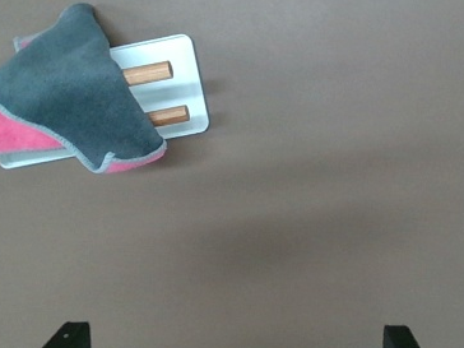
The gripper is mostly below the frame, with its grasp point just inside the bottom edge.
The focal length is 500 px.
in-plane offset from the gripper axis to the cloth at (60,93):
6.4 inches to the left and 3.3 inches up
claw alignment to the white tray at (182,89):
3.3 inches to the left and 3.6 inches up
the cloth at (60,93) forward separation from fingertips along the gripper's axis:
9.7 inches
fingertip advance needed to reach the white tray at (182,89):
14.7 inches
